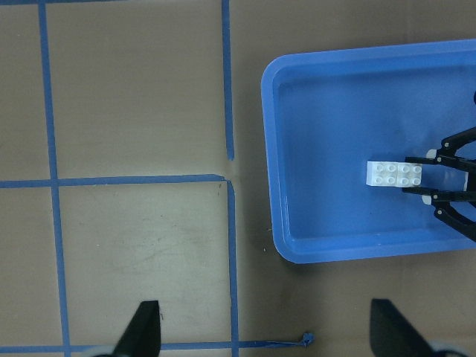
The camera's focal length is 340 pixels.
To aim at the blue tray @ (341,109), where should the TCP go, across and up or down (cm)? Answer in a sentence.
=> To face the blue tray head-on, the hand should translate 12.3 cm right and 11.9 cm up.
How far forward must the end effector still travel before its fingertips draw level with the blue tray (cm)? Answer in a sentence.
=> In the gripper's forward direction, the gap from the tips to the blue tray measures 31.4 cm.
